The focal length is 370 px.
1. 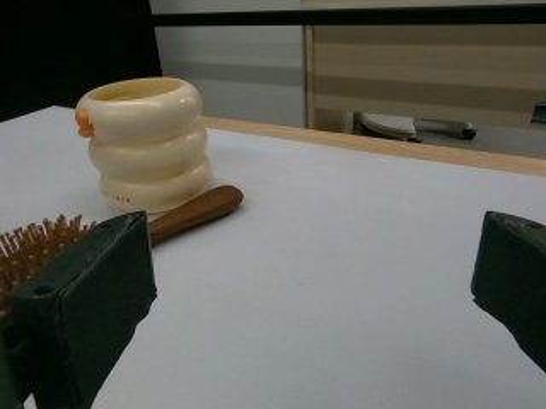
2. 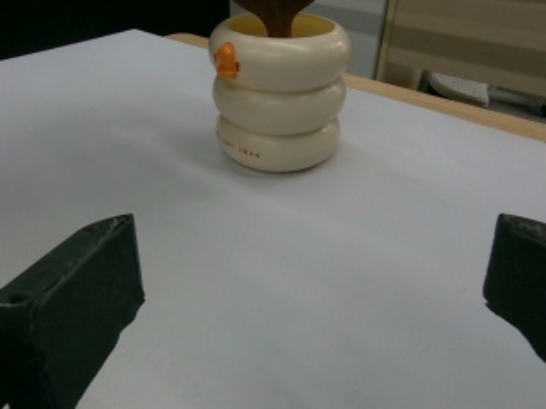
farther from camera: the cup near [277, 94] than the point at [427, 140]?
no
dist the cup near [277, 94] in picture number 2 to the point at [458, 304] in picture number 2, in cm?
roughly 16.9 centimetres
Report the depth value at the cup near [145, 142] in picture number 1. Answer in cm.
roughly 29.3 centimetres
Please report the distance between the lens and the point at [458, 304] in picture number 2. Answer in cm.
roughly 19.8 centimetres
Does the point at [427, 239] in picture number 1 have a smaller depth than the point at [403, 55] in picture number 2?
yes
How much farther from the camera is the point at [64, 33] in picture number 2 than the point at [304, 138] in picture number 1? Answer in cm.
54.7 centimetres
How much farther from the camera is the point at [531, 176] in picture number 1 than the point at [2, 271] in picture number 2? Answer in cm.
13.1 centimetres
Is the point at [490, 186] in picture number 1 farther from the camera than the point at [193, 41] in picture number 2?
no
